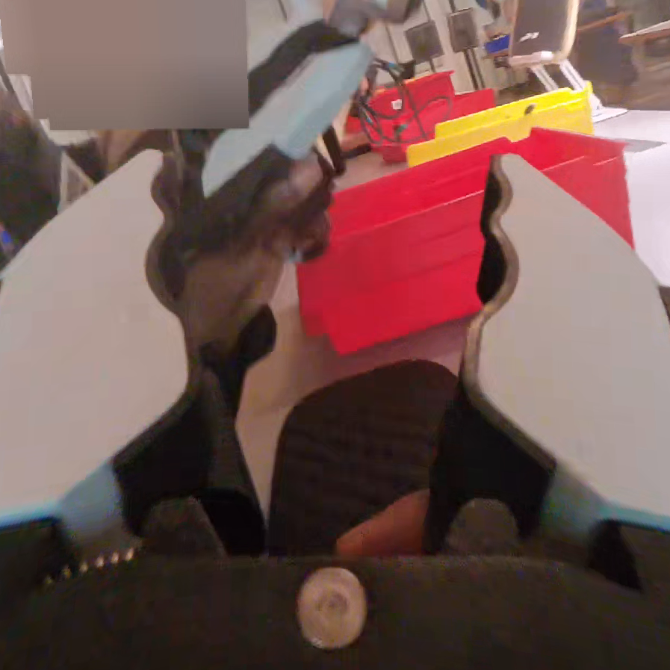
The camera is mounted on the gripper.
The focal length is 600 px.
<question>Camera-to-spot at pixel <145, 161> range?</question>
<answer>Estimated at 11.4 cm.</answer>
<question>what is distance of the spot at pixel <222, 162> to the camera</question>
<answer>Somewhere near 24.8 cm.</answer>
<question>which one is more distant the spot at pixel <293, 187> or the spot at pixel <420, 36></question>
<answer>The spot at pixel <420, 36>.</answer>
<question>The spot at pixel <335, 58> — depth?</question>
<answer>Depth: 22.5 cm.</answer>
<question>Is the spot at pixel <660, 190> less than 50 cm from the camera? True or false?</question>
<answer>false</answer>
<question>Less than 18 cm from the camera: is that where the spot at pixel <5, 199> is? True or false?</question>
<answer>false</answer>
